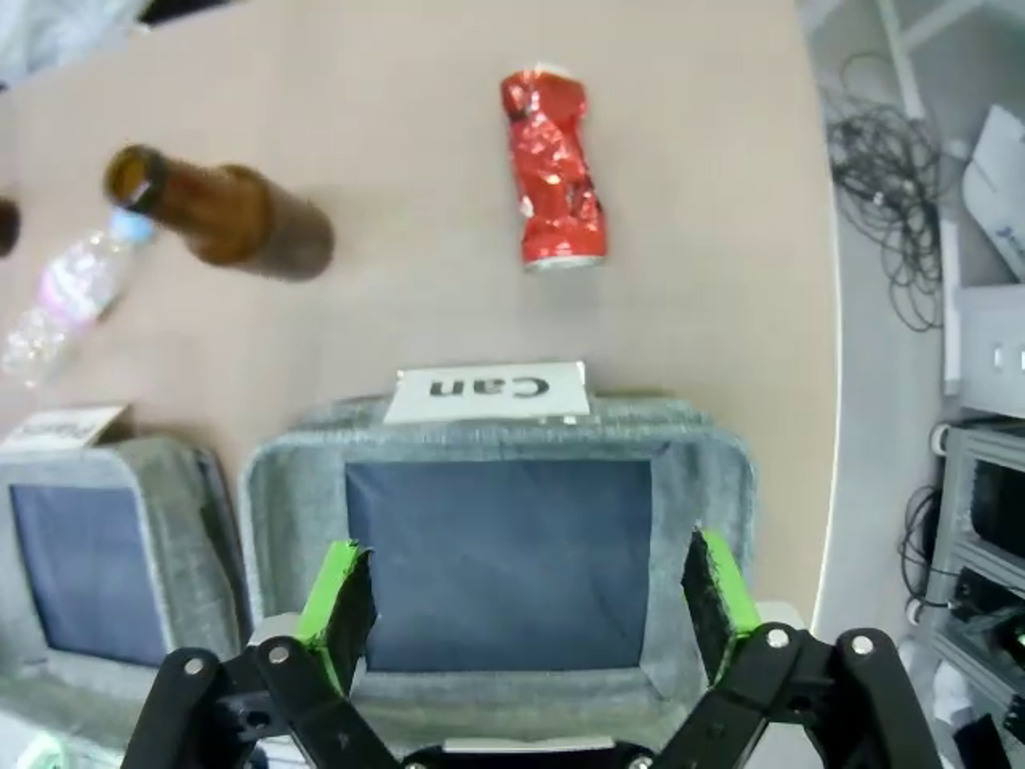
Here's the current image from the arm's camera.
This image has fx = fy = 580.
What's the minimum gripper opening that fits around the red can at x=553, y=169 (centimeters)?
4.3 centimeters
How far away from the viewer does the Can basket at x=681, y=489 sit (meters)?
0.360 meters
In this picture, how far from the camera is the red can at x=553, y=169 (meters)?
0.325 meters
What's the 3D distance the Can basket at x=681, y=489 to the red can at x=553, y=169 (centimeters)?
21.4 centimeters
